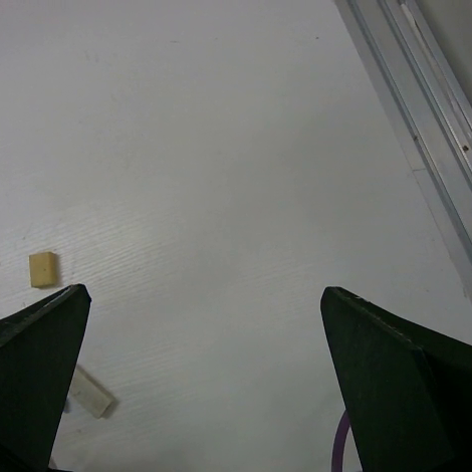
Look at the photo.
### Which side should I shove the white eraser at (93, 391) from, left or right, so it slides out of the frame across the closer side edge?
Right

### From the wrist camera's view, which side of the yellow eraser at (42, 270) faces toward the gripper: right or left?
Right

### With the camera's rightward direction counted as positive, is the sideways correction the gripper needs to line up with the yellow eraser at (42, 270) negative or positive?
Negative

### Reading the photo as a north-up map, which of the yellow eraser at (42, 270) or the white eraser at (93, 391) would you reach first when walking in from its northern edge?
The yellow eraser

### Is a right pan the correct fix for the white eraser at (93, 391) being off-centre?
No

